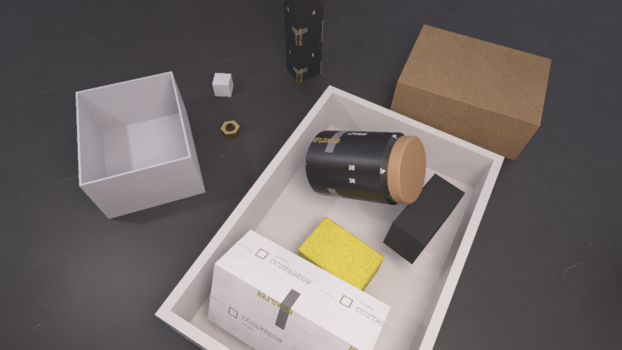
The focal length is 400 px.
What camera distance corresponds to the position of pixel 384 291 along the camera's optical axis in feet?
1.654

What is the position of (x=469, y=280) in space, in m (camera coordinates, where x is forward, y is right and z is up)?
(0.516, 0.202, -0.134)

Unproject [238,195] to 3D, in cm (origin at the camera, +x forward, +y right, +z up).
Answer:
(58.0, -10.4, -2.9)

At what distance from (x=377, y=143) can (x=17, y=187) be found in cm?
51.9

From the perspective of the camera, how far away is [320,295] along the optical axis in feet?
1.326

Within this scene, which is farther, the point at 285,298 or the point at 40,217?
the point at 40,217

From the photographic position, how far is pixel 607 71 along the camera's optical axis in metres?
0.728

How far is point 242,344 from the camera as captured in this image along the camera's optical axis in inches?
18.44

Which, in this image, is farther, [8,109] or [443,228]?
[8,109]

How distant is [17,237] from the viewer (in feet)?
1.776

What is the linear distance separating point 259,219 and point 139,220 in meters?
0.167

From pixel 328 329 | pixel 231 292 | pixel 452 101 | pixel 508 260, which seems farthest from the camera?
pixel 452 101

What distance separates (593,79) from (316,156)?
0.567 metres

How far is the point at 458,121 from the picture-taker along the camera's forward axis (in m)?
0.604

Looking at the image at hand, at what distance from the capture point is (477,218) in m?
0.480

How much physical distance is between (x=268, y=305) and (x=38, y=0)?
2.703ft

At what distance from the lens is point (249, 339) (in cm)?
43.7
